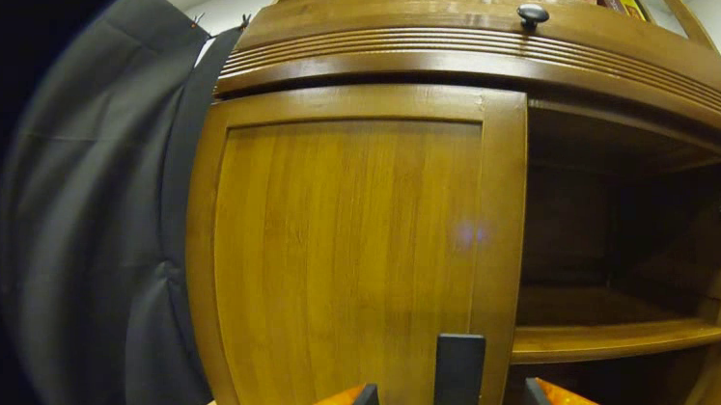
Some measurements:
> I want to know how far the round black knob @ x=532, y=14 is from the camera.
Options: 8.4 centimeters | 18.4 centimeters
18.4 centimeters
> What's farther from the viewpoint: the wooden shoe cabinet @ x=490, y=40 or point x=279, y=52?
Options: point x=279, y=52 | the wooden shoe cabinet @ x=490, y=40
point x=279, y=52
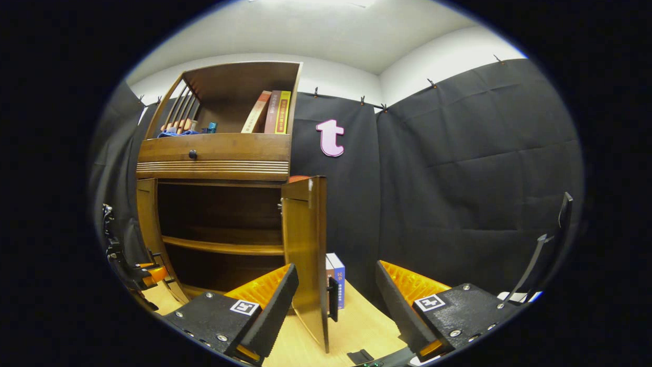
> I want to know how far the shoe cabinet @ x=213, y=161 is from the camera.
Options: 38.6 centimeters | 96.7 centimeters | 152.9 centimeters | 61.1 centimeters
38.6 centimeters
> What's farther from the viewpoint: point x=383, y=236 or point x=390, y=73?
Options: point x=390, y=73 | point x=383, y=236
point x=390, y=73
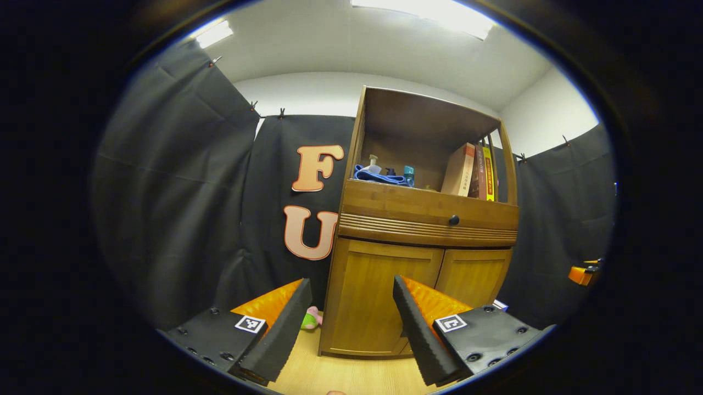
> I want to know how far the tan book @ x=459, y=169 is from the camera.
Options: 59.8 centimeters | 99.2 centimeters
59.8 centimeters
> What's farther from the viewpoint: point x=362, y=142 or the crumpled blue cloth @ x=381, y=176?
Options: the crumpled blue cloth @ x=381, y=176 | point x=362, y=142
point x=362, y=142
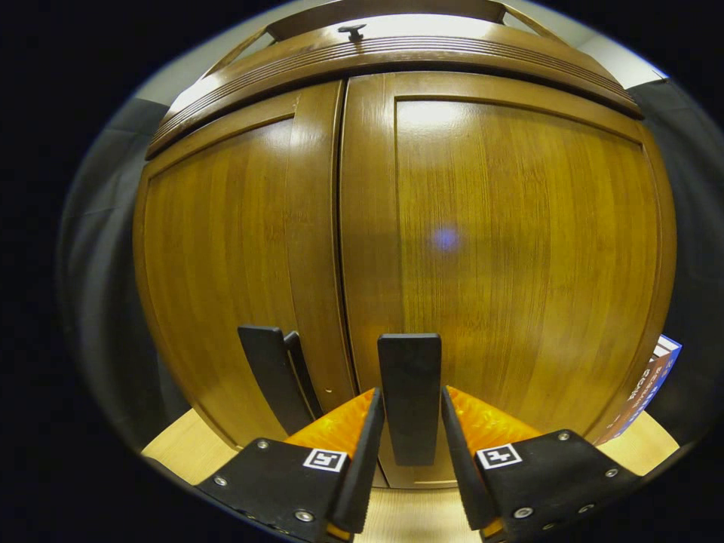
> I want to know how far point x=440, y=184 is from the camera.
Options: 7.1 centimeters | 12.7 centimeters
12.7 centimeters
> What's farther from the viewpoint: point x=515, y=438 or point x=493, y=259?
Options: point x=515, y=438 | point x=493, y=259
point x=493, y=259
